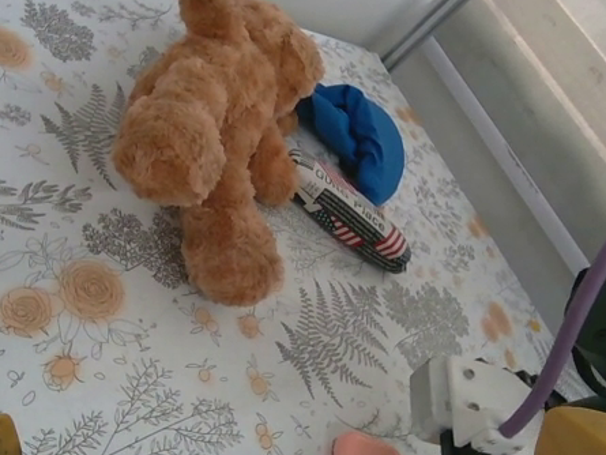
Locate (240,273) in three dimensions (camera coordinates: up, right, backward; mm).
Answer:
(-29, -40, -337)

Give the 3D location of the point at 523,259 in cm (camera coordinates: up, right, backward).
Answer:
(-5.1, 34.6, -86.7)

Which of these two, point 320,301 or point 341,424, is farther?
point 320,301

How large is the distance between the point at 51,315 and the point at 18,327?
1.9 cm

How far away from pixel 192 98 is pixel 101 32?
192mm

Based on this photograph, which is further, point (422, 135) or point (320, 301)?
point (422, 135)

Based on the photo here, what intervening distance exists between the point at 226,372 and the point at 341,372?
11.0 cm

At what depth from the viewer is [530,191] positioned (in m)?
0.85

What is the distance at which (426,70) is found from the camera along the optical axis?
93.5 cm

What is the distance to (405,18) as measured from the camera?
34.77 inches

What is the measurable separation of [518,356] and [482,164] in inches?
14.20

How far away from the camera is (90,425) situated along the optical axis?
0.894 ft

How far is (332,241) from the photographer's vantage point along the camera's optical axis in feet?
1.68

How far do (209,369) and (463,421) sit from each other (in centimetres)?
15.7

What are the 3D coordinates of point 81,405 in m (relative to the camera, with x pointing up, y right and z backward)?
(-0.095, -0.118, -0.275)

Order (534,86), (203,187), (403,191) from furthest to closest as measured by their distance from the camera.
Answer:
(534,86) > (403,191) > (203,187)

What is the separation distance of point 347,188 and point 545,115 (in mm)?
475

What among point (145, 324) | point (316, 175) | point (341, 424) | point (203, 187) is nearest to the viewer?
point (203, 187)

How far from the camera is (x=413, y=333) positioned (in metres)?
0.52

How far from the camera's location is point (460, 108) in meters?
0.91

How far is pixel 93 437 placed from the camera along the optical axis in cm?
27.0

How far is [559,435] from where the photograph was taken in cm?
8.7
